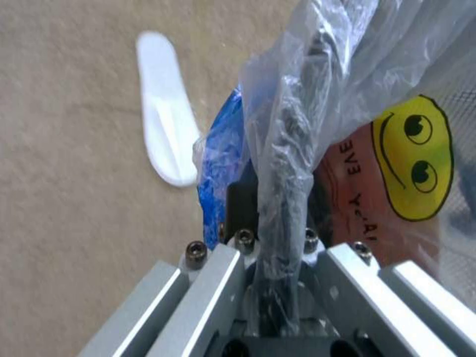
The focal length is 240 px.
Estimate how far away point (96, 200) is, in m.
0.39
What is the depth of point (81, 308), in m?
0.34
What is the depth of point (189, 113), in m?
0.52
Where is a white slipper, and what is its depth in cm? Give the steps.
Location: (171, 132)
Opposite edges: (142, 111), (189, 107)
Size in the image = √((189 − 142)² + (111 − 107)²) = 47 px
True size ≈ 9.7 cm
Depth = focal length × true size / size in the image = 240 × 9.7 / 47 = 49.5 cm
